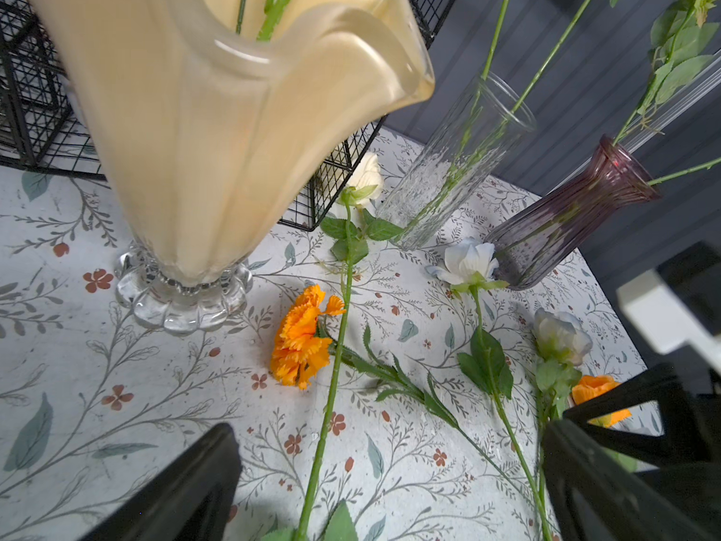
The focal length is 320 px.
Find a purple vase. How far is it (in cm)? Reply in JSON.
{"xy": [534, 240], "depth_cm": 45.6}
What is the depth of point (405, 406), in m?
0.29
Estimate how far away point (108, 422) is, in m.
0.19
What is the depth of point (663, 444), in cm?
16.7
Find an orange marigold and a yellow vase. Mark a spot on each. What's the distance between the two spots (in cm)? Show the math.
Orange marigold: pixel (301, 350), depth ≈ 23.2 cm
Yellow vase: pixel (219, 116), depth ≈ 9.8 cm
Offset across the image ≈ 10.5 cm
Depth offset = 23.2 - 9.8 = 13.4 cm
Straight-line distance = √(offset across the image² + depth offset²) = √(10.5² + 13.4²) = 17.0 cm
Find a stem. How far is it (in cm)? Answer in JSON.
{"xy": [329, 402], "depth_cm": 24.3}
